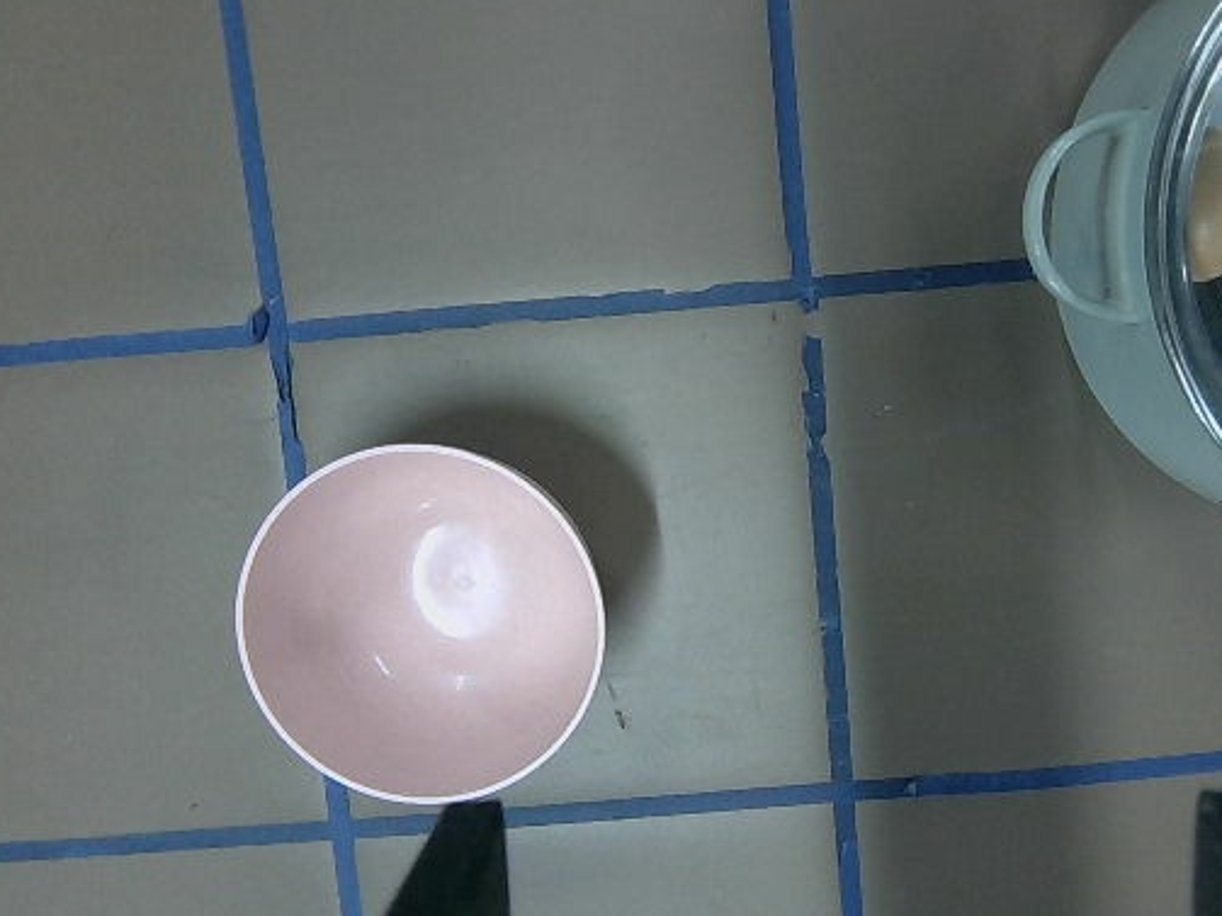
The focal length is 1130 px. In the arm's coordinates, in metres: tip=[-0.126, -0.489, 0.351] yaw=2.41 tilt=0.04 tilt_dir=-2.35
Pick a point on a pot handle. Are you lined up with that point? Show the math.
Pot handle: pixel (1123, 125)
Where the gripper would land: (787, 490)
Offset right in the image ≈ 0.114 m
Offset up in the image ≈ 0.140 m
Image right, in the arm's axes = (cos(yaw), sin(yaw)) = (cos(2.41), sin(2.41)) = (-0.744, 0.668)
Image up, in the arm's axes = (-sin(yaw), cos(yaw)) = (-0.668, -0.744)
Move = offset right × image right + offset up × image up = 0.114 × (-0.744, 0.668) + 0.140 × (-0.668, -0.744) = (-0.178, -0.028) m
Target = tip + move = (-0.126, -0.489) + (-0.178, -0.028) = (-0.304, -0.517) m
Distance to move = √((-0.178)² + (-0.028)²) = 0.180 m
Lined up (within 0.02 m)? 0.180 ≥ 0.02, so no
